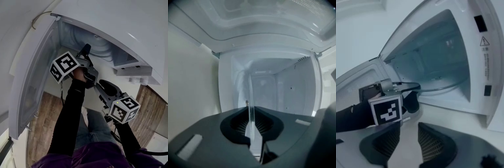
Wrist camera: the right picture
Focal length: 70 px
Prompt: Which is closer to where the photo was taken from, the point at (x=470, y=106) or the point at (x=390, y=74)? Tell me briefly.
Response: Should be the point at (x=470, y=106).

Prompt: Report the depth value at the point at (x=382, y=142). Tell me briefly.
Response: The point at (x=382, y=142) sits about 2.1 in away.

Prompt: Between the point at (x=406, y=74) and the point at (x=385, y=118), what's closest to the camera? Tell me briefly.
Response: The point at (x=385, y=118) is closer.

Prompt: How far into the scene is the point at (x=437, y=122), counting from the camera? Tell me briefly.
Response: 6.9 in or so.

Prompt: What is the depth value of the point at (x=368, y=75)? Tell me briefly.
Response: Around 8.8 in.

